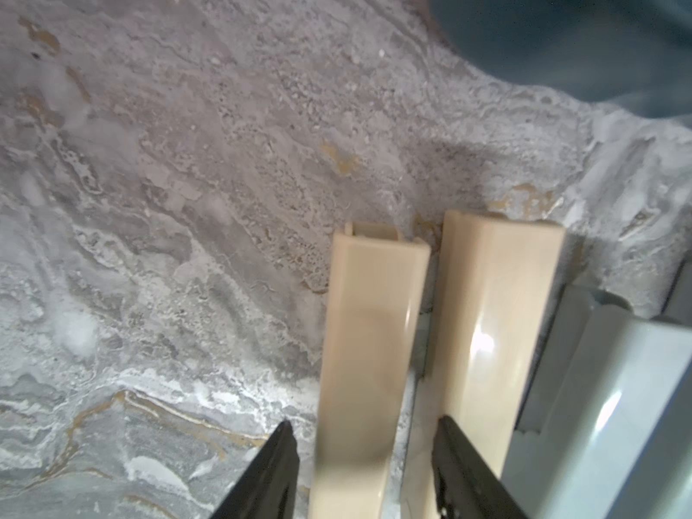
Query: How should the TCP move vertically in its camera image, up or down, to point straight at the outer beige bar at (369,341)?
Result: up
